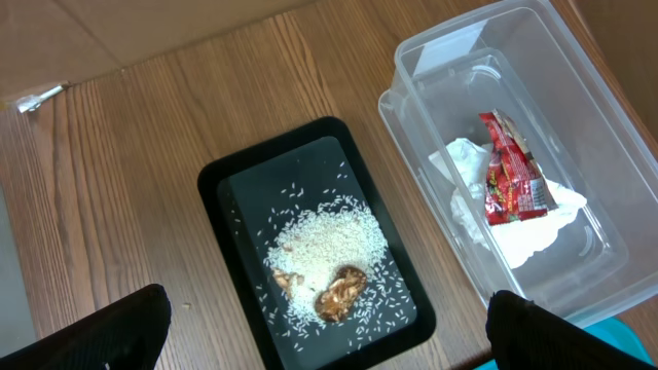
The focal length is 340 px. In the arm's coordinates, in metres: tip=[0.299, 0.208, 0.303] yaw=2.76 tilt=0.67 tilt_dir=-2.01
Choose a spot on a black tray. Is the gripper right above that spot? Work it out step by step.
Black tray: pixel (302, 158)
Where the gripper would land: (317, 270)
Error right in the image ~ -0.020 m
Error up in the image ~ 0.136 m
Image right, in the arm's axes = (cos(yaw), sin(yaw)) = (cos(2.76), sin(2.76)) = (-0.928, 0.372)
Image up, in the arm's axes = (-sin(yaw), cos(yaw)) = (-0.372, -0.928)
Move = error right * image right + error up * image up = -0.020 * (-0.928, 0.372) + 0.136 * (-0.372, -0.928) = (-0.032, -0.134) m
Target = tip + move = (0.299, 0.208) + (-0.032, -0.134) = (0.267, 0.074) m
Length of the move = sqrt((-0.032)**2 + (-0.134)**2) = 0.138 m
Lined up (within 0.02 m)? 0.138 >= 0.02, so no
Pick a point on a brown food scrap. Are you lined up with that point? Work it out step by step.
Brown food scrap: pixel (334, 302)
Where the gripper would land: (317, 270)
Error right in the image ~ 0.020 m
Error up in the image ~ -0.036 m
Image right, in the arm's axes = (cos(yaw), sin(yaw)) = (cos(2.76), sin(2.76)) = (-0.928, 0.372)
Image up, in the arm's axes = (-sin(yaw), cos(yaw)) = (-0.372, -0.928)
Move = error right * image right + error up * image up = 0.020 * (-0.928, 0.372) + (-0.036) * (-0.372, -0.928) = (-0.005, 0.041) m
Target = tip + move = (0.299, 0.208) + (-0.005, 0.041) = (0.294, 0.249) m
Length of the move = sqrt((-0.005)**2 + 0.041**2) = 0.041 m
Lined up (within 0.02 m)? 0.041 >= 0.02, so no
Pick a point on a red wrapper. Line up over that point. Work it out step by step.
Red wrapper: pixel (519, 199)
Where the gripper would land: (317, 270)
Error right in the image ~ 0.216 m
Error up in the image ~ 0.076 m
Image right, in the arm's axes = (cos(yaw), sin(yaw)) = (cos(2.76), sin(2.76)) = (-0.928, 0.372)
Image up, in the arm's axes = (-sin(yaw), cos(yaw)) = (-0.372, -0.928)
Move = error right * image right + error up * image up = 0.216 * (-0.928, 0.372) + 0.076 * (-0.372, -0.928) = (-0.229, 0.010) m
Target = tip + move = (0.299, 0.208) + (-0.229, 0.010) = (0.070, 0.218) m
Length of the move = sqrt((-0.229)**2 + 0.010**2) = 0.229 m
Lined up before moving (within 0.02 m)? 0.229 >= 0.02, so no
